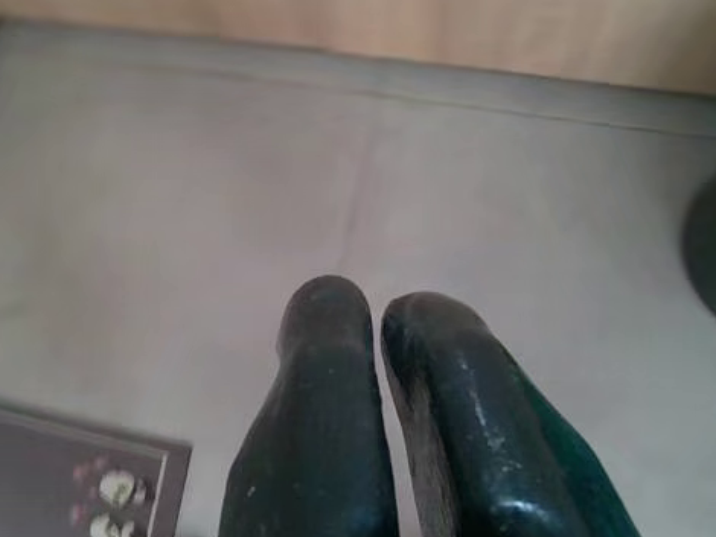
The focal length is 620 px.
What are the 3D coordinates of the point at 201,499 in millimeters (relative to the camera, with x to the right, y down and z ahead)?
(-168, 250, 644)

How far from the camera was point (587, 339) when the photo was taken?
2.139 ft

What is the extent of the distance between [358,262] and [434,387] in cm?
63.5

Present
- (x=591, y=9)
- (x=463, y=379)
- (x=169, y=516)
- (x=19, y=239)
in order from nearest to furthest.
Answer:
(x=463, y=379) → (x=591, y=9) → (x=169, y=516) → (x=19, y=239)

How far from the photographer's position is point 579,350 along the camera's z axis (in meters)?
0.650

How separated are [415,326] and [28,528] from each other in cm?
75.5

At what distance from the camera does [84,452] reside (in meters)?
0.676

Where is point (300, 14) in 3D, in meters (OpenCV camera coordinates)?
(-0.061, -0.272, 0.666)

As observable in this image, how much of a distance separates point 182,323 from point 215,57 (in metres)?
0.350

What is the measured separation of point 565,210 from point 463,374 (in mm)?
656

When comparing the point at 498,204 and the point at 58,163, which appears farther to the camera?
the point at 58,163

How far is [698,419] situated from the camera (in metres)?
0.619

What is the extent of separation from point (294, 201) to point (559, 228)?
11.79 inches

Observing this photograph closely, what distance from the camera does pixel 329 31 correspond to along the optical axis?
2.242 feet

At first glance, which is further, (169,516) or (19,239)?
(19,239)

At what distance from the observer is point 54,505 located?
2.185ft

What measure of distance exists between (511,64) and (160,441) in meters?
0.560

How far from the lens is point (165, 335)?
706mm

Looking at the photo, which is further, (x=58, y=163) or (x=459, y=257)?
(x=58, y=163)

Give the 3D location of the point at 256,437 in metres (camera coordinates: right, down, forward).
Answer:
(-0.011, 0.018, 0.066)

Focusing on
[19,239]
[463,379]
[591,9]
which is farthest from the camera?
[19,239]

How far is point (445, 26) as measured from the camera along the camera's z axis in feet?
2.069

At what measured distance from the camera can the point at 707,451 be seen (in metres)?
0.610
